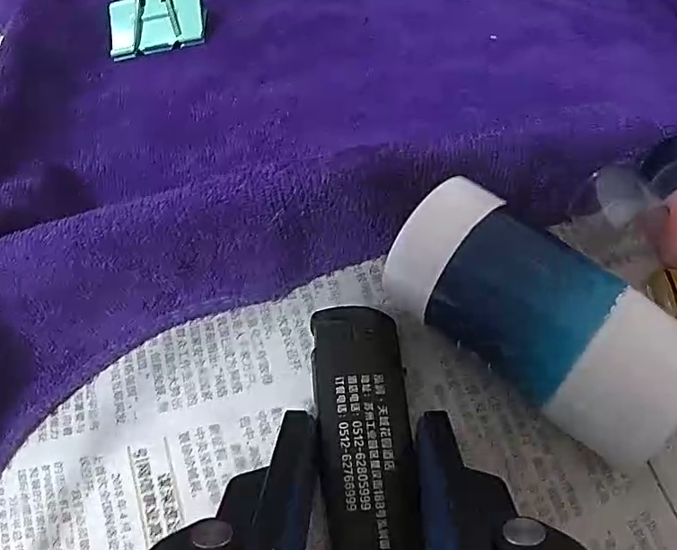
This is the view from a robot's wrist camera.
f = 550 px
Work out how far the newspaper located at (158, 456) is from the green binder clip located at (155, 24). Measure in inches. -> 7.0
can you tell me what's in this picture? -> a gripper is around a black object with white printed text, with a white and blue cylinder, newspaper, purple fabric and a teal binder clip nearby.
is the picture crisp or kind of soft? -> a bit soft and grainy
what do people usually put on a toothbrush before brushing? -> toothpaste
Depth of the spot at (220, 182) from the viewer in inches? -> 4.9
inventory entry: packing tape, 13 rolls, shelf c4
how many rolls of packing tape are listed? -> 13 rolls
